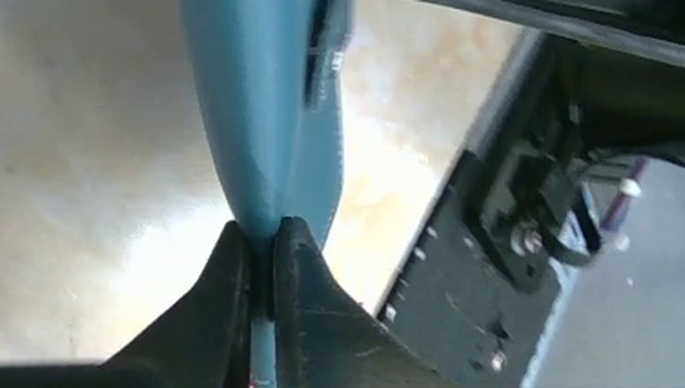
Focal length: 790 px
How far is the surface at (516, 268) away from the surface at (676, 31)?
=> Straight line: 20.2cm.
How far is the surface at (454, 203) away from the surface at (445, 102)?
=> Straight line: 4.1cm.
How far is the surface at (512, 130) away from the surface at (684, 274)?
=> Straight line: 28.6cm.
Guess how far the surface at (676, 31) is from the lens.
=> 16.1cm, roughly.
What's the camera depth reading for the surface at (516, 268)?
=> The camera is 35.2cm from the surface at (516, 268).
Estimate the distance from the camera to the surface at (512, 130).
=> Estimated at 33.5cm.
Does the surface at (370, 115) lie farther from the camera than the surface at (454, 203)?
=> no
